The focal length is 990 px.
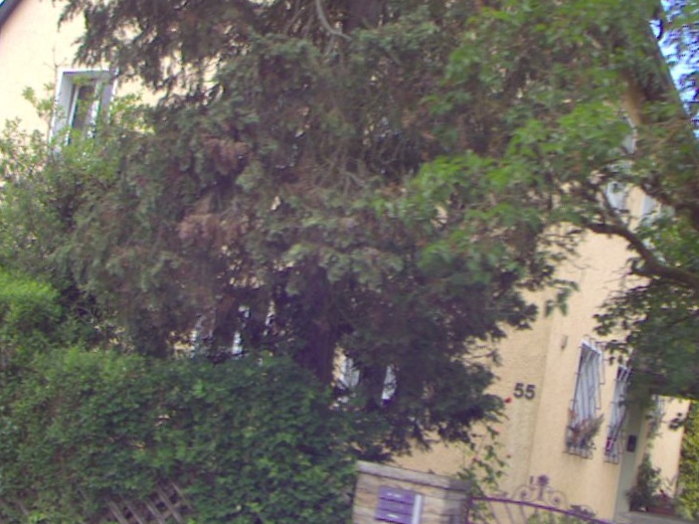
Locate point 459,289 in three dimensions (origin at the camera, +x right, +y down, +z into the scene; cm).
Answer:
(61, 15, 564)

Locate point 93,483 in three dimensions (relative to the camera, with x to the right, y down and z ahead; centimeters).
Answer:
(-190, 156, 713)

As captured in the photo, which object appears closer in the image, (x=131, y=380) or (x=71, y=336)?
(x=131, y=380)

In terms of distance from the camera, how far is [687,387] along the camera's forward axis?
5.96 m

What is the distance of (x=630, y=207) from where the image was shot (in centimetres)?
534

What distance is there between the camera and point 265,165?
20.5ft

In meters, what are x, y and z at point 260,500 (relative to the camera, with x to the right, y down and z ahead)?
(-0.61, 1.55, 6.59)

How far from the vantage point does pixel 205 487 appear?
6.77 m

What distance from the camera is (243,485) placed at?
659 cm

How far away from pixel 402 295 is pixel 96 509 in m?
2.90

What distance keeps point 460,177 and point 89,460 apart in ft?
12.1

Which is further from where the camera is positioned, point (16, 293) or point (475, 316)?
point (16, 293)

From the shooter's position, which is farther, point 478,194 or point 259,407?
point 259,407

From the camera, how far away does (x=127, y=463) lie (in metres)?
7.04

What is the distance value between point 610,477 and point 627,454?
177cm

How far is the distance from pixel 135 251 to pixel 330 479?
2.65m

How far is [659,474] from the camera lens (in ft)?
58.3

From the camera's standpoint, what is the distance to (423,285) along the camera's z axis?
20.0 feet

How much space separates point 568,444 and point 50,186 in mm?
6795

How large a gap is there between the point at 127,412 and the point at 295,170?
208 centimetres

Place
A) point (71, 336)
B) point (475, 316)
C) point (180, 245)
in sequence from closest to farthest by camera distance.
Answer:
point (475, 316) < point (180, 245) < point (71, 336)

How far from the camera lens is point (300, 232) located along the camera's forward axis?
6.53 m

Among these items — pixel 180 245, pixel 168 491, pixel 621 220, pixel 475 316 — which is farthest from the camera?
pixel 168 491
